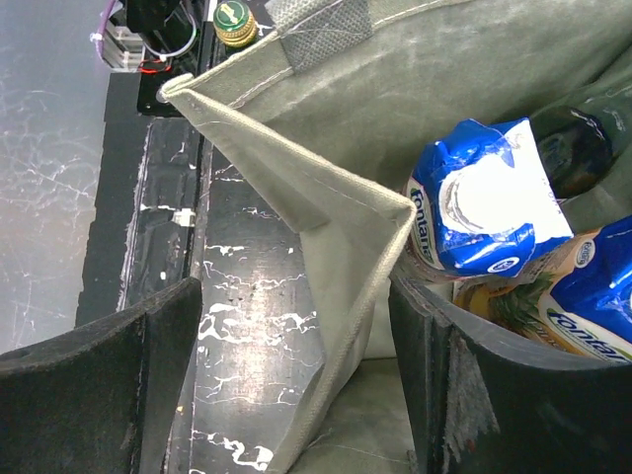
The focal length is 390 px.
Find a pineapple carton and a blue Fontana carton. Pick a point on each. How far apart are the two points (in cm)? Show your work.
Pineapple carton: pixel (569, 300), depth ≈ 20.5 cm
Blue Fontana carton: pixel (490, 216), depth ≈ 17.0 cm
Difference in the image plane ≈ 7.2 cm
Depth difference = 20.5 - 17.0 = 3.5 cm
Distance = √(difference in the image plane² + depth difference²) = √(7.2² + 3.5²) = 8.0 cm
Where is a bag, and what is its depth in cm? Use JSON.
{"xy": [326, 114], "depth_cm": 21.2}
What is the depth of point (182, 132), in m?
0.46
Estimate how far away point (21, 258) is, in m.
0.45
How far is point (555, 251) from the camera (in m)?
0.25
